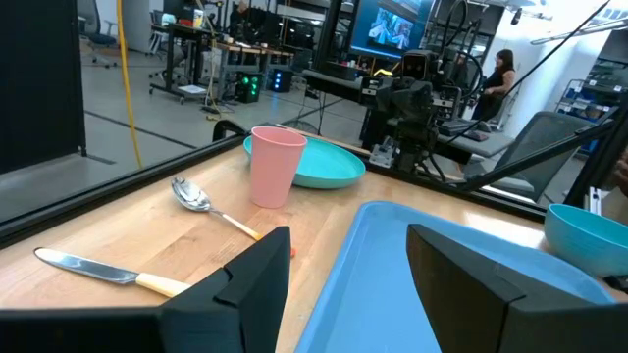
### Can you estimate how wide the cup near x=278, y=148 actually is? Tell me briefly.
Roughly 6.5 centimetres.

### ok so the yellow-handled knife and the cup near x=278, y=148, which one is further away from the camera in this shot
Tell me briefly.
The cup sits farther back.

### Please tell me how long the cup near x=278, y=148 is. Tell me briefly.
I'd put the cup near x=278, y=148 at 12.6 centimetres.

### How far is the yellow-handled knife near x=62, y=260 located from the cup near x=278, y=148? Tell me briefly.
Roughly 26.4 centimetres.

